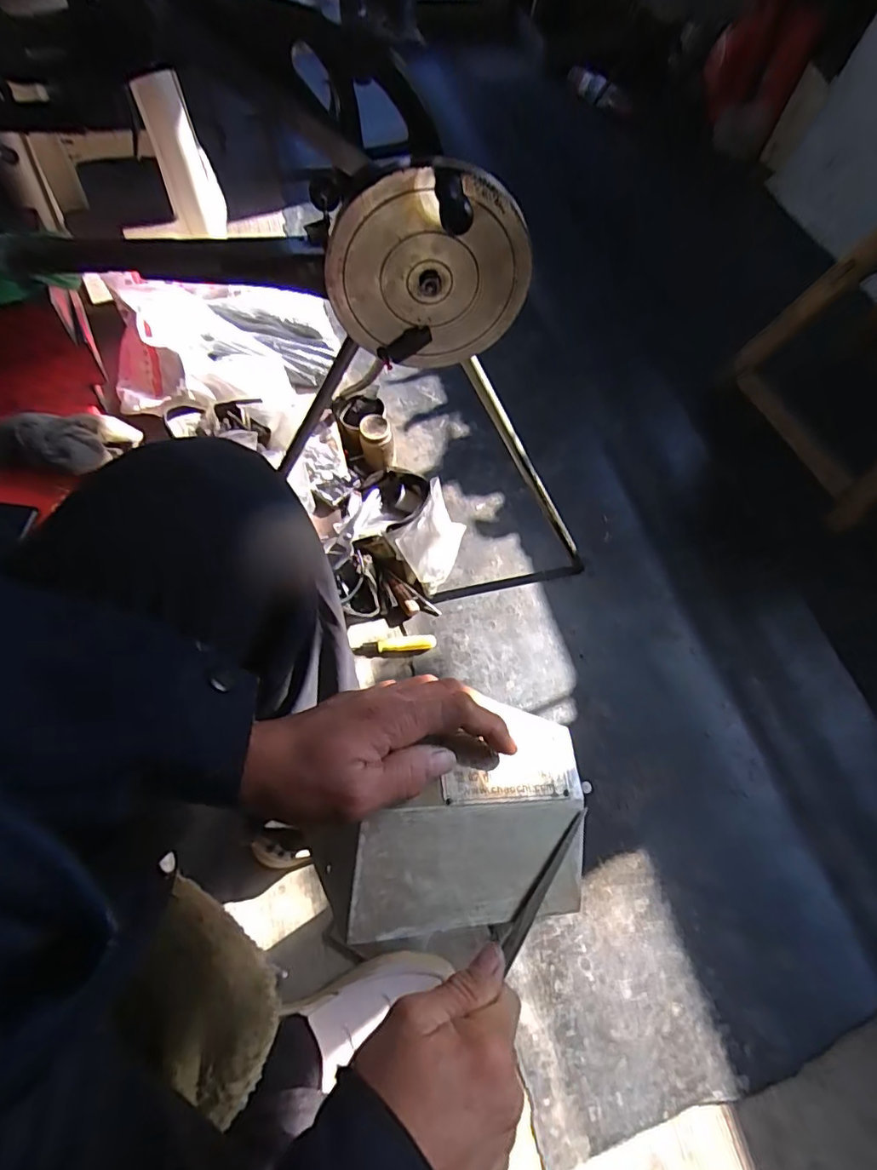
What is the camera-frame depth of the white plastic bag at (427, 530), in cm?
80.7
